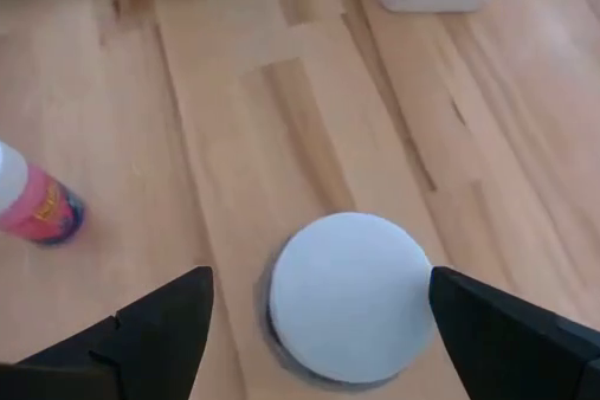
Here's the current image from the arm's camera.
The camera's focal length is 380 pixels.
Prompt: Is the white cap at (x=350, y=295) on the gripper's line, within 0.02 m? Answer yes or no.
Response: yes

